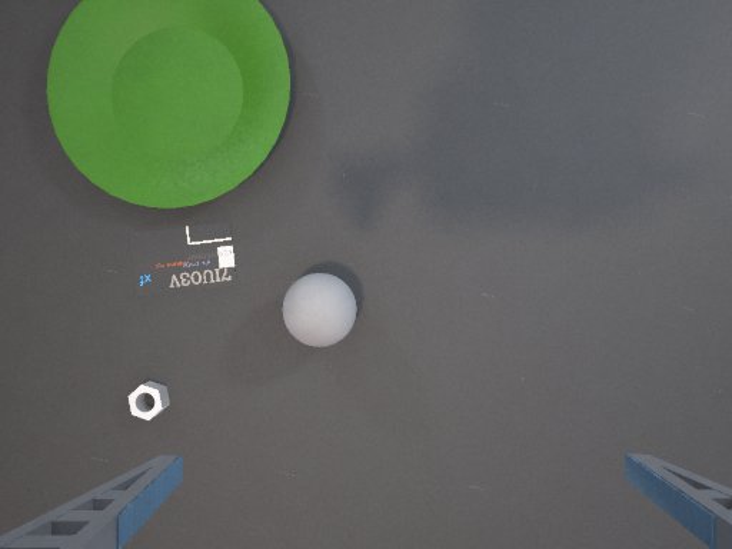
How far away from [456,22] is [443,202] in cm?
15.1

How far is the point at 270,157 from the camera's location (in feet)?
1.20

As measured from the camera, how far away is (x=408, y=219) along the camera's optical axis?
0.36 meters

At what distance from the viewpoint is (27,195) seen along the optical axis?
37.0 centimetres

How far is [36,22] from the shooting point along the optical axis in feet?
1.22

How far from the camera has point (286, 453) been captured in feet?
1.19

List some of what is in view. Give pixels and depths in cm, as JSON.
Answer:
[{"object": "nut", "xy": [140, 403], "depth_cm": 35.9}, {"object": "plate", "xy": [167, 96], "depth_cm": 36.3}, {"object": "ball", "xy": [319, 309], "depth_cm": 30.5}]

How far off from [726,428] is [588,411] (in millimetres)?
112

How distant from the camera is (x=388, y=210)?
1.185 ft

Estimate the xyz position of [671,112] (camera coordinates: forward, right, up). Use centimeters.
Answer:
(35.6, 25.1, 13.4)

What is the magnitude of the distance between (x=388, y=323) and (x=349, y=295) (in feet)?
0.18

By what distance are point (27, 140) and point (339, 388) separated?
1.115 feet

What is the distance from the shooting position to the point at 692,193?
354mm

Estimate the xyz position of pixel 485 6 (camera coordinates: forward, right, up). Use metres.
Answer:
(0.360, 0.100, 0.224)

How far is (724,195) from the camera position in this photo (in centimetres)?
35.4
